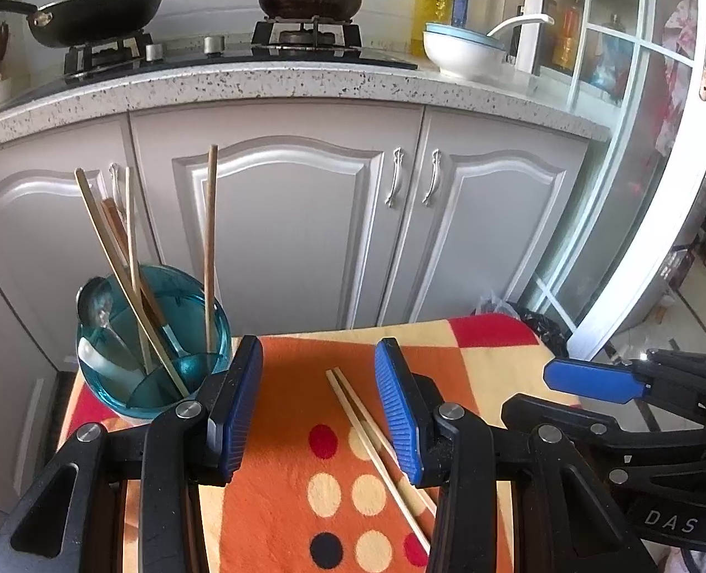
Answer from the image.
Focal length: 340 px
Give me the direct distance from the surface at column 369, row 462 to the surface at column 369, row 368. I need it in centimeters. I'd say 10.7 centimeters.
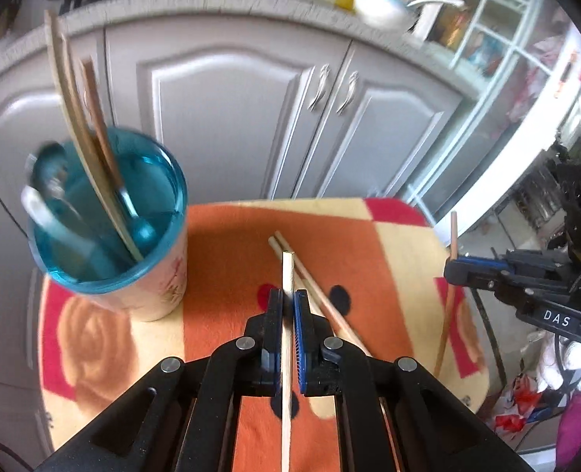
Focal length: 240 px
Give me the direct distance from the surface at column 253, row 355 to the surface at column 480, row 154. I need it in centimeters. I'd say 101.6 centimeters.
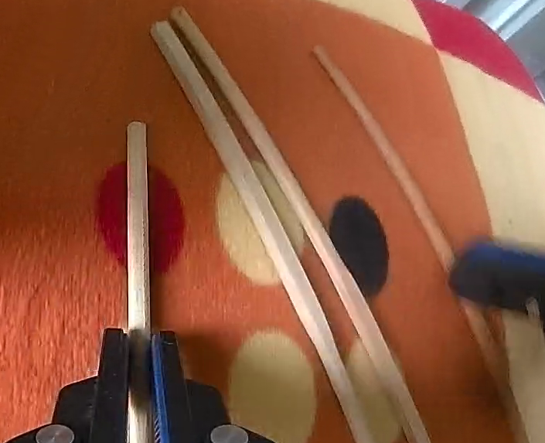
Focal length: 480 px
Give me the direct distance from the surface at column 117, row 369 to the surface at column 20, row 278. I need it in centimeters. I'd say 4.3 centimeters.
